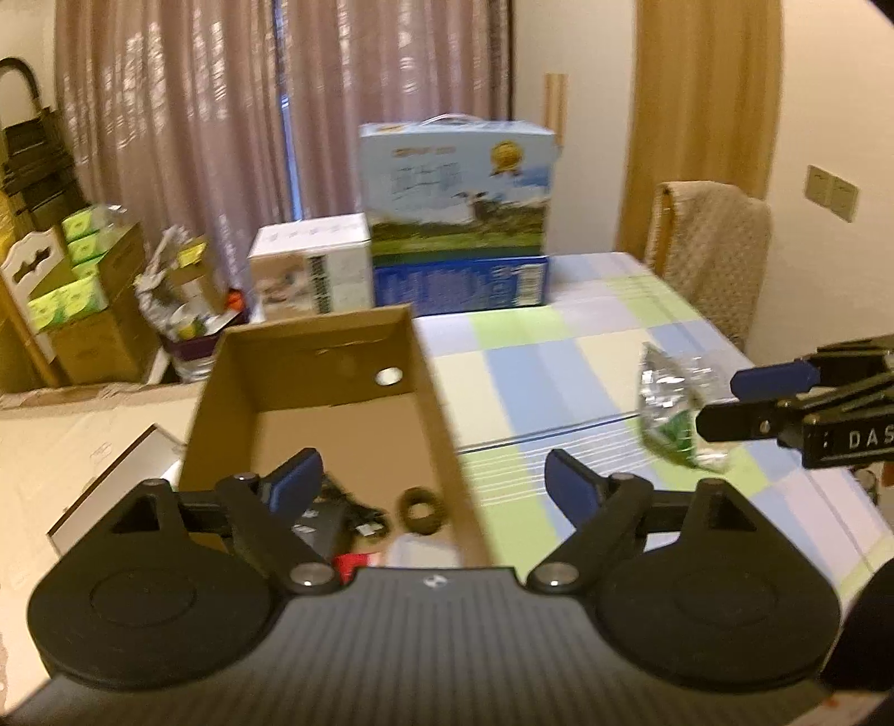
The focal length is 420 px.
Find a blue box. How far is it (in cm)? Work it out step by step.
Location: (451, 286)
Edges: (375, 292), (547, 279)
Apparent size = sqrt((547 - 375)**2 + (292 - 279)**2) = 172 px
True size ~ 27.8 cm
Depth = focal length * true size / apparent size = 420 * 27.8 / 172 = 67.9 cm
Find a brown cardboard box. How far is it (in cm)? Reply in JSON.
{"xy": [286, 386], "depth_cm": 47.9}
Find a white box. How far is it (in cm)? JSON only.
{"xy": [314, 266], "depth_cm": 59.3}
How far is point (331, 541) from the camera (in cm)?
31.5
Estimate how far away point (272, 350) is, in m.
0.45
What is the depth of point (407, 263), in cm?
61.2
